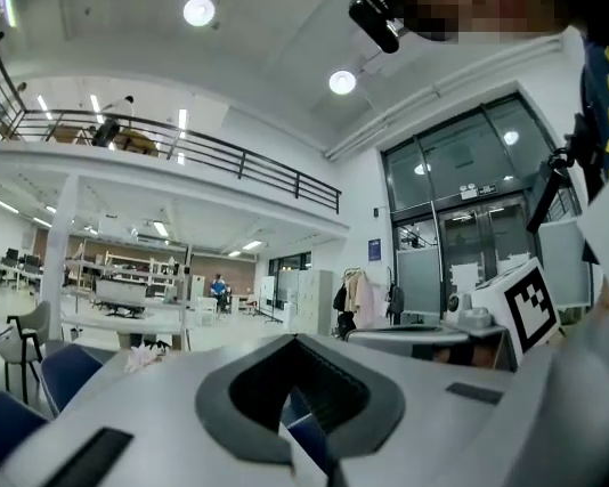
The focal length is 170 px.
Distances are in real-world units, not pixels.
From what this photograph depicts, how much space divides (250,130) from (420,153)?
3858 millimetres

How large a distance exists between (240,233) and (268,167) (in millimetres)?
2057

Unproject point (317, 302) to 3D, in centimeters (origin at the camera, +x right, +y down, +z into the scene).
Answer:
(33.4, 146.6, 410.9)

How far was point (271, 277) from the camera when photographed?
244.47 inches

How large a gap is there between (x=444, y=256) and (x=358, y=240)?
1881mm

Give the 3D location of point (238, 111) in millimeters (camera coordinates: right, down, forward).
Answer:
(-1474, -3116, 3317)

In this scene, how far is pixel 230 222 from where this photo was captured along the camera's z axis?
3.937 metres

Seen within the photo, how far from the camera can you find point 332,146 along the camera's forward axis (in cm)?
467.9

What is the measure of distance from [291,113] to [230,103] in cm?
148.6

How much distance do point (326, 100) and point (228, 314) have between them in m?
7.338

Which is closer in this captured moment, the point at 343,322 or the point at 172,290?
the point at 172,290

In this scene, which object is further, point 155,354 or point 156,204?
point 156,204

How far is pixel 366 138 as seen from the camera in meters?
3.879

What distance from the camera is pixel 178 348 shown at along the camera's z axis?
6.241 ft

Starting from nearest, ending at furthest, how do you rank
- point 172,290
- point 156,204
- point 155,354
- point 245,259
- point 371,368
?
1. point 371,368
2. point 155,354
3. point 172,290
4. point 156,204
5. point 245,259

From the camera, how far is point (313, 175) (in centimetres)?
429.3

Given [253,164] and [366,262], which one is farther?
[366,262]

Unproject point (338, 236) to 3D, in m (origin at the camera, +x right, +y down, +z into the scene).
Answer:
(0.857, -0.178, 4.356)

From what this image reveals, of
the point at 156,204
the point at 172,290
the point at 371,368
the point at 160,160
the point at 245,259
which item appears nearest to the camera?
the point at 371,368

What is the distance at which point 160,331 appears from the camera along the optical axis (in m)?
1.899

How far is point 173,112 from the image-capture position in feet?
9.340

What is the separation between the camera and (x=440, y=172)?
9.776ft

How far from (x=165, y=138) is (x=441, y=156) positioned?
5.425 metres
